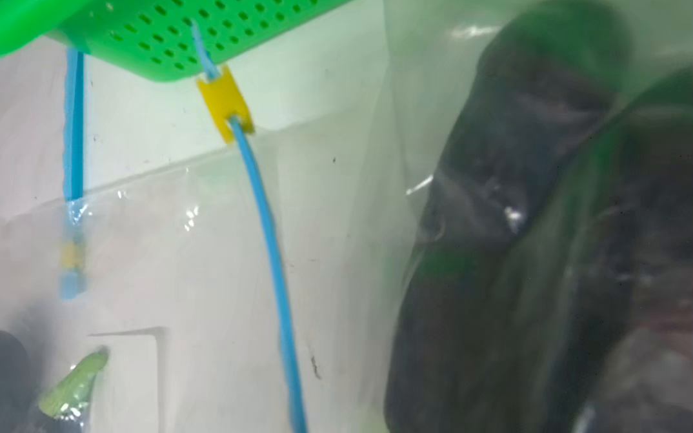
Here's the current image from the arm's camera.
The estimated depth of the spot at pixel (x=182, y=418) from the camera is 17.5cm.
Measured from the camera, the spot at pixel (x=218, y=257) is 18.7cm away.
From the lens, the spot at pixel (x=35, y=178) is about 23.2cm away.
The spot at pixel (x=353, y=417) lies at roughly 16.0cm from the camera.
The estimated depth of the spot at pixel (x=33, y=206) from the camera is 22.7cm.
